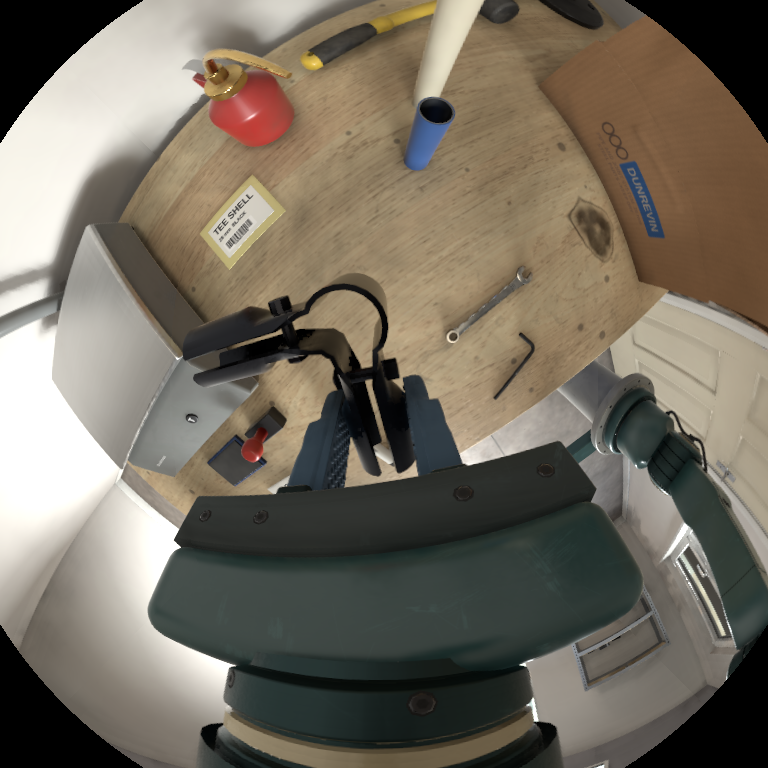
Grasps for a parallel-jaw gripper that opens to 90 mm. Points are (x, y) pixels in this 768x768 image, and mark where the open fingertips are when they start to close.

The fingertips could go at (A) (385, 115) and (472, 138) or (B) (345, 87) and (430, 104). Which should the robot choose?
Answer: A

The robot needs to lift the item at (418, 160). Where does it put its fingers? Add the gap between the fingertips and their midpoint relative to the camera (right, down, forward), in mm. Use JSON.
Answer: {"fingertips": [[400, 117], [457, 138]], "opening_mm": 50, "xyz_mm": [37, -208, 149]}

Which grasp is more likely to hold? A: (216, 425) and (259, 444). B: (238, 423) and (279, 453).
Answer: B

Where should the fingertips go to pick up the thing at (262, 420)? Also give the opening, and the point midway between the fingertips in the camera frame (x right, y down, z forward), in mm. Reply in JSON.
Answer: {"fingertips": [[244, 429], [269, 452]], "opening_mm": 47, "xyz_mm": [-169, 76, 332]}

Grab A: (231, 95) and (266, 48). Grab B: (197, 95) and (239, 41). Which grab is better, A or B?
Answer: B

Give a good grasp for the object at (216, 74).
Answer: [[200, 91], [233, 44]]

